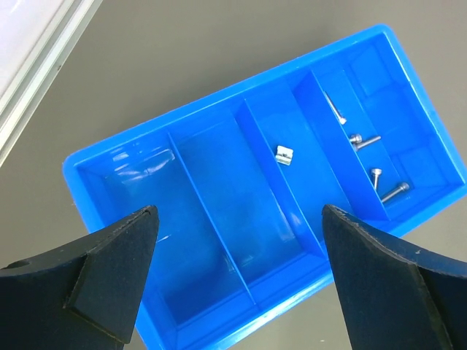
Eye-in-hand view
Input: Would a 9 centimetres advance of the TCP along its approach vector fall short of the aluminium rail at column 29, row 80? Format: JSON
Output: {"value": true}
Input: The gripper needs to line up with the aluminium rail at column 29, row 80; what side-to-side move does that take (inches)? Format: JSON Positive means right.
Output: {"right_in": -9.9}
